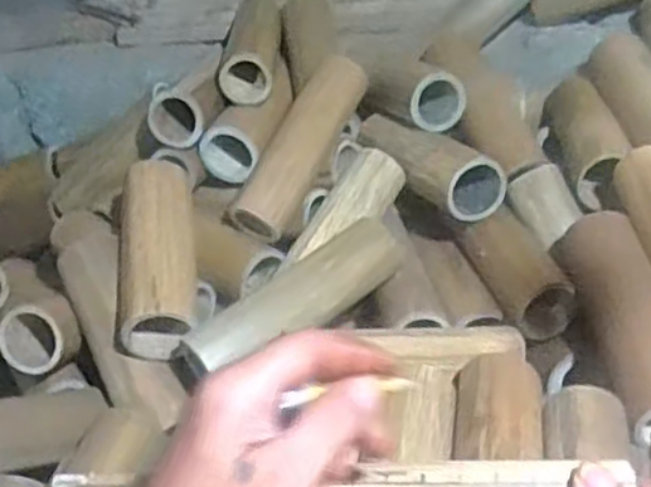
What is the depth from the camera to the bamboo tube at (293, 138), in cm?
73.2
